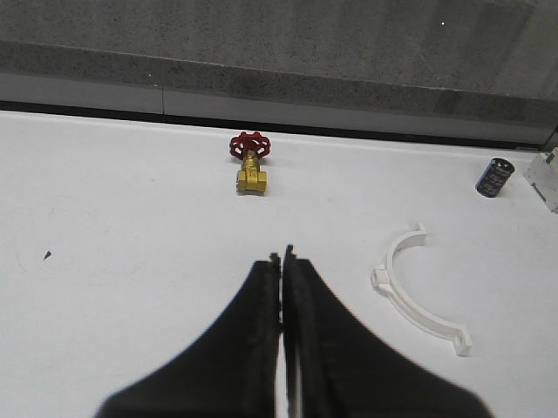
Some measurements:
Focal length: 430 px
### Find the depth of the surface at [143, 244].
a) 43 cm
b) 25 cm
a)

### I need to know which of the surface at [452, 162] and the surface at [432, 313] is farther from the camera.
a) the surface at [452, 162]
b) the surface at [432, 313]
a)

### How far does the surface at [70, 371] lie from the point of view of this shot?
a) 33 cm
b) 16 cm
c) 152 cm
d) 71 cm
a)

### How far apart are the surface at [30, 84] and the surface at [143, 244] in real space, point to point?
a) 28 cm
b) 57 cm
a)

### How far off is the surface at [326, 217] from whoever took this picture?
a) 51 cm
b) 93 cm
a)

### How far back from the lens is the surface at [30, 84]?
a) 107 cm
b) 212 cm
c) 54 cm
c)

